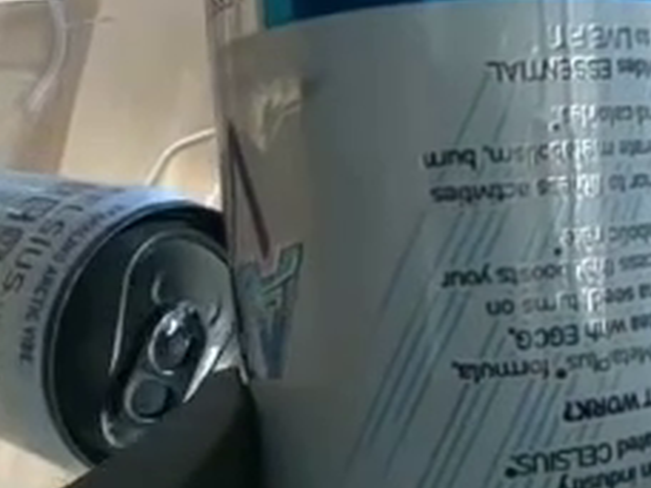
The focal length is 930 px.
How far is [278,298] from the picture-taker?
94 mm

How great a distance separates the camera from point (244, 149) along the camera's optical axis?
0.321ft

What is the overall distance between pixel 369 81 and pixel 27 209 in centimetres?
11.6

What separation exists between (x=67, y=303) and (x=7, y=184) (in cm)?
4.9

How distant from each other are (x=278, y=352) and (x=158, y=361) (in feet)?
0.278

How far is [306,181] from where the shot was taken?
9.1 centimetres

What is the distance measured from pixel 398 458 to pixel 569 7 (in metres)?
0.045

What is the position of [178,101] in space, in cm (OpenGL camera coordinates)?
(-5.8, 5.7, -37.7)

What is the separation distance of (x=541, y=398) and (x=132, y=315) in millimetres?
102

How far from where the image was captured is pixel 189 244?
179mm

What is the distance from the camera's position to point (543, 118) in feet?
0.277

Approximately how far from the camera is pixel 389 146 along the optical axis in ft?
0.283

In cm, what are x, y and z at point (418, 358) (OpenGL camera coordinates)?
(0.9, -1.1, -8.6)

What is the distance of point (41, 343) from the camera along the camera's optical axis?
0.537 ft

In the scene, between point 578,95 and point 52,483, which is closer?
point 578,95

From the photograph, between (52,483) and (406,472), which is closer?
(406,472)

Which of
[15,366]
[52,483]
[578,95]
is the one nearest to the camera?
[578,95]

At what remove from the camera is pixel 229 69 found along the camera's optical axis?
99 millimetres

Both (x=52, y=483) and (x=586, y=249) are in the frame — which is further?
(x=52, y=483)

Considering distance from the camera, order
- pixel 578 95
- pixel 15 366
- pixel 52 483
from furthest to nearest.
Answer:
pixel 52 483
pixel 15 366
pixel 578 95

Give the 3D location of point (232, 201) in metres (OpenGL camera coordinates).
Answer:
(-0.010, 0.005, -0.101)

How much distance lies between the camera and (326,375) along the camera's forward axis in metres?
0.090
